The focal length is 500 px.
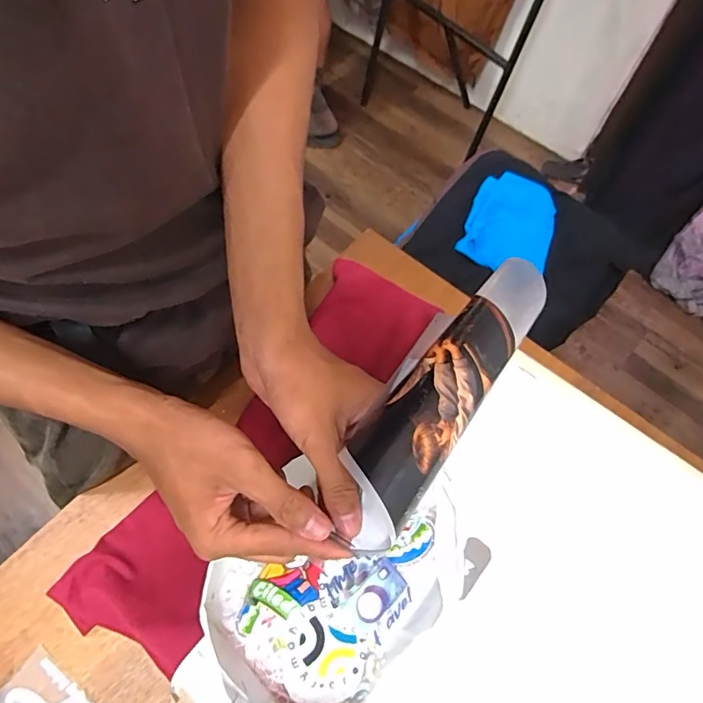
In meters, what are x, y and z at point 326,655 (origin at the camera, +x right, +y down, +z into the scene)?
(-0.017, 0.211, 0.348)

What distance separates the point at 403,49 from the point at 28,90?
2168mm

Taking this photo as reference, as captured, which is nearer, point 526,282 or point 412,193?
point 526,282

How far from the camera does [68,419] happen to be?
29.8cm

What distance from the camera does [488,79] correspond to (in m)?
1.939

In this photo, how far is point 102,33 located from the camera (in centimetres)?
19.6

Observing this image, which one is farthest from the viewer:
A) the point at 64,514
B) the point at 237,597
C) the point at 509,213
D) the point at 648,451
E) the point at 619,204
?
the point at 619,204

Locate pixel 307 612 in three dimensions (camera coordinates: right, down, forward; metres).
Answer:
(-0.032, 0.187, 0.358)

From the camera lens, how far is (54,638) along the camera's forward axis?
50.5 centimetres

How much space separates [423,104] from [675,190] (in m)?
0.992

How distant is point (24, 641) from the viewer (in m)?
0.502

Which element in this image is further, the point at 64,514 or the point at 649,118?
the point at 649,118

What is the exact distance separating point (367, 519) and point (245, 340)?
0.450 feet

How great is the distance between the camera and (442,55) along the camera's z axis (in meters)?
1.932

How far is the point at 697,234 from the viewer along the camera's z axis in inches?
66.13

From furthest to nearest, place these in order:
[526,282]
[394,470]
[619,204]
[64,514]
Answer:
[619,204] > [64,514] > [526,282] > [394,470]

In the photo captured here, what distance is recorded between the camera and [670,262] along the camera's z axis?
1732 millimetres

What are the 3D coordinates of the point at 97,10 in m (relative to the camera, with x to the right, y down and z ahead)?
(-0.097, -0.129, 0.190)

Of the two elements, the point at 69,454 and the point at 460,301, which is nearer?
the point at 69,454

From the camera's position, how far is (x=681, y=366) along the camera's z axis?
5.272 feet

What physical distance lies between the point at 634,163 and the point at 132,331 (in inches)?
70.94

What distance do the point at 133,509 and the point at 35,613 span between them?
0.130m

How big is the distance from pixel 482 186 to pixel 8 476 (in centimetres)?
138.5
